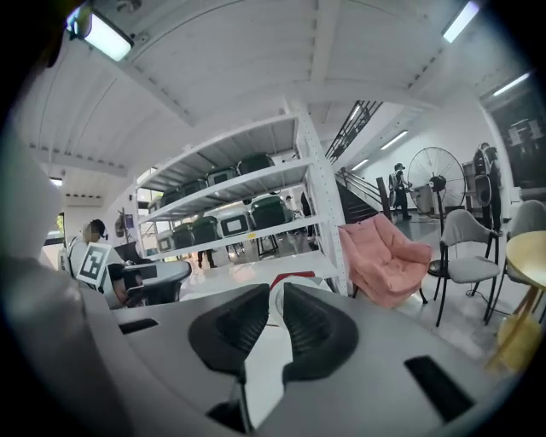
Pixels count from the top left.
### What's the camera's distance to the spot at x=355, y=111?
3.43m

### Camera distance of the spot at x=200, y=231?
1.19m

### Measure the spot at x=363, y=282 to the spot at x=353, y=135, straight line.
5.63m

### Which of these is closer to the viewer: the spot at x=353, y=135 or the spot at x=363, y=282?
the spot at x=363, y=282

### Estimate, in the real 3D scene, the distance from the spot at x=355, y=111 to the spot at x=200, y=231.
5.91m

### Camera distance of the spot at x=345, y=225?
1.35m

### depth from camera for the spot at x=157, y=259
1.08m

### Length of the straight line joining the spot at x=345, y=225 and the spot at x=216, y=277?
1.59m

